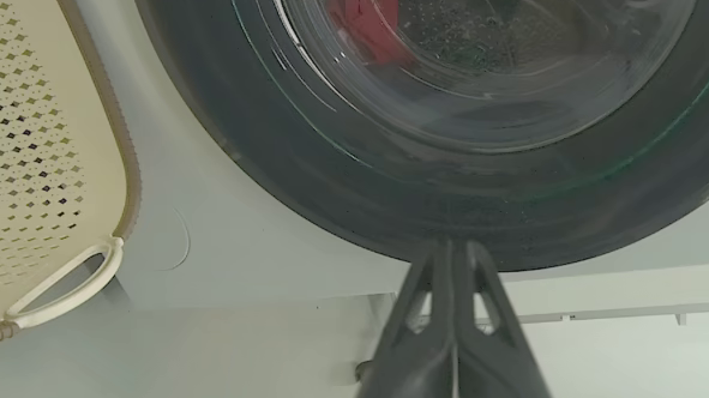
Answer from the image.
> Judging from the image, how far is point <65, 157> from point <362, 36> in centimeters?
23.3 centimetres.
> Point <632, 161> to point <228, 271>, how far in centimeters?
36.7 centimetres.
> Which one is farther, camera-wise: point <228, 271> or point <378, 44>?
Point <228, 271>.
> Compare the depth of point <65, 157> and point <228, 227>. Which is farther?
Point <228, 227>.
> closest to cam between point <362, 36> and point <632, 161>?
Point <632, 161>.
